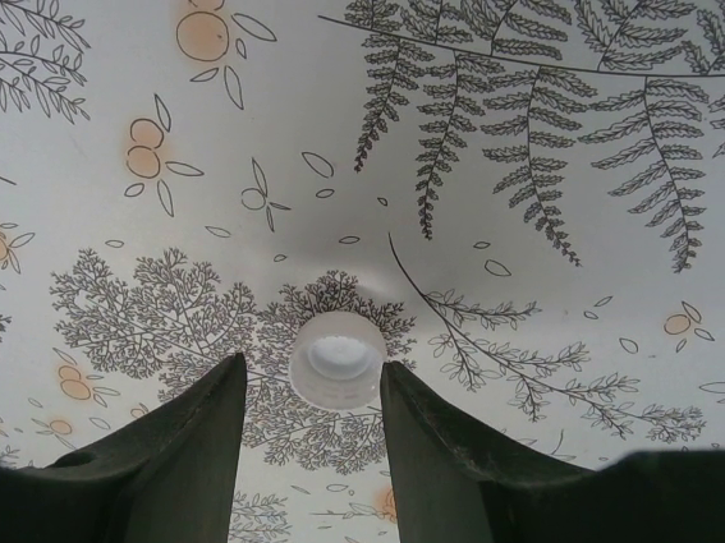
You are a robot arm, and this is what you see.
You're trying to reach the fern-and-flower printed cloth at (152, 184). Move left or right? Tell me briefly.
Left, that's it.
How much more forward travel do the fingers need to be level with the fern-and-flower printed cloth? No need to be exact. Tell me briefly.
3 centimetres.
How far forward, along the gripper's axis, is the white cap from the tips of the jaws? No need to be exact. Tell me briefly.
Around 1 centimetre forward.
